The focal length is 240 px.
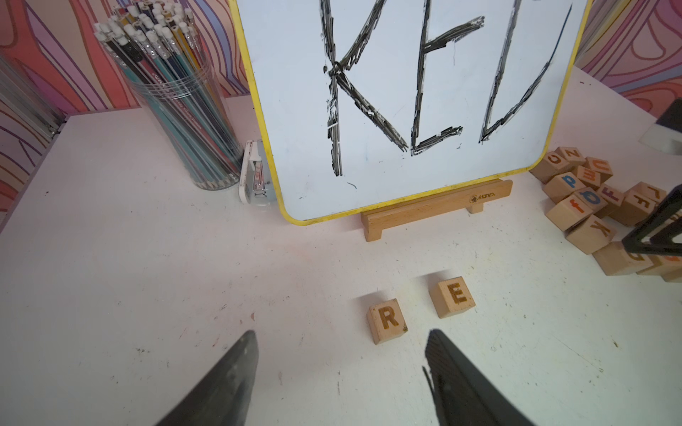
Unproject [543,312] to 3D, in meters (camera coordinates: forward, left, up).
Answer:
(0.263, -0.223, -0.107)

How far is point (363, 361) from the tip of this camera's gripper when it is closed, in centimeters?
16.5

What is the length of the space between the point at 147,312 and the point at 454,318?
32.7 centimetres

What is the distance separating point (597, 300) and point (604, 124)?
0.376 metres

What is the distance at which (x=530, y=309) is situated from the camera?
26.5 centimetres

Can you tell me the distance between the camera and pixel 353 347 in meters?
0.240

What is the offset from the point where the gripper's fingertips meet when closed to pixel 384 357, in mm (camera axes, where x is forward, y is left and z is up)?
(140, -42, -87)

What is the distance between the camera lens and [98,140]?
39.1 cm

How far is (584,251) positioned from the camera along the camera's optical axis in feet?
1.000

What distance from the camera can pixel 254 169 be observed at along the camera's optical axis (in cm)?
34.1

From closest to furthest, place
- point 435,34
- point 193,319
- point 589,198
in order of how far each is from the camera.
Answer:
point 435,34, point 193,319, point 589,198

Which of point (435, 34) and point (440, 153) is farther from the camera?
point (440, 153)

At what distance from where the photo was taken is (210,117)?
275 millimetres

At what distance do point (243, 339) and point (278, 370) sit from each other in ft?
0.570

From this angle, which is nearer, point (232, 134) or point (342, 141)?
point (342, 141)

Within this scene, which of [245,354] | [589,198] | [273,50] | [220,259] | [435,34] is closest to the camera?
[245,354]

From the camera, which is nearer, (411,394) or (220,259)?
(411,394)

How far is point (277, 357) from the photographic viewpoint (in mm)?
233

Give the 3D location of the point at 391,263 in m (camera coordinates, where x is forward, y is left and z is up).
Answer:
(0.289, -0.060, -0.062)

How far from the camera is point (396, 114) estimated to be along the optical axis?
23.3cm

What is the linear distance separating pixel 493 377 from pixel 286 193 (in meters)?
0.261

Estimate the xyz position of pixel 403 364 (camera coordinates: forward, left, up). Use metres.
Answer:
(0.233, -0.060, -0.142)

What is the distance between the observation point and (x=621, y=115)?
473 mm

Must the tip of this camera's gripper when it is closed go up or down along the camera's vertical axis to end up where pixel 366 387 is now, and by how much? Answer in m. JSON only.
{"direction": "down", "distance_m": 0.105}

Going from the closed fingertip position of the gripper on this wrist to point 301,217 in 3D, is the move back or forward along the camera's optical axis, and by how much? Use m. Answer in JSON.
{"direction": "forward", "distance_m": 0.157}

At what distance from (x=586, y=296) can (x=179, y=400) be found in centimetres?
43.7

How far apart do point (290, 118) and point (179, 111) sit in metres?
0.136
